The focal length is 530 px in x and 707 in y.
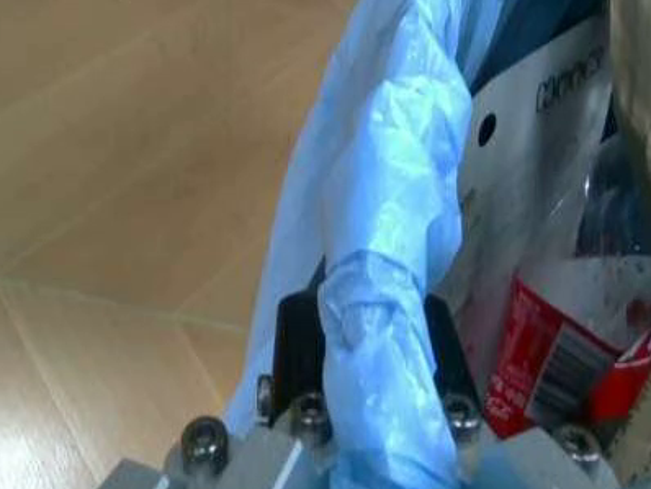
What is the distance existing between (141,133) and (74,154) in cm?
8.6

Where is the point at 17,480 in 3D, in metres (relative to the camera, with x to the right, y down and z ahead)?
(-0.320, 0.184, 0.538)

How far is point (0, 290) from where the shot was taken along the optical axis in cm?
59.7

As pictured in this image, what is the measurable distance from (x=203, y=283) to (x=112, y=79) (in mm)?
255

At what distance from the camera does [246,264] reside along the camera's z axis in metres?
0.683

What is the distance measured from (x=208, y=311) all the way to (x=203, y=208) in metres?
0.107

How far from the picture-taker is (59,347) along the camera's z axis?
59.2cm

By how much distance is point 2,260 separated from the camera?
1.998 feet

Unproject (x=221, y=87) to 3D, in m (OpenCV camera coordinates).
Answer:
(-0.146, -0.166, 0.764)

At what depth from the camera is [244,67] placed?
0.785 metres

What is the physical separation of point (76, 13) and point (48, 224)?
24.8 centimetres

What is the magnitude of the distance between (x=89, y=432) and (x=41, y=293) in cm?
13.7

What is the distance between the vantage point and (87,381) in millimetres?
588

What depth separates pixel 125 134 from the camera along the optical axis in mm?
702

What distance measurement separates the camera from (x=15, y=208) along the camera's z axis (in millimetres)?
633

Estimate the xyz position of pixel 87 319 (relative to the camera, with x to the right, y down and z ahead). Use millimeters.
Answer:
(-276, 66, 610)

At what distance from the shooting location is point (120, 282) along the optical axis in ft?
2.083
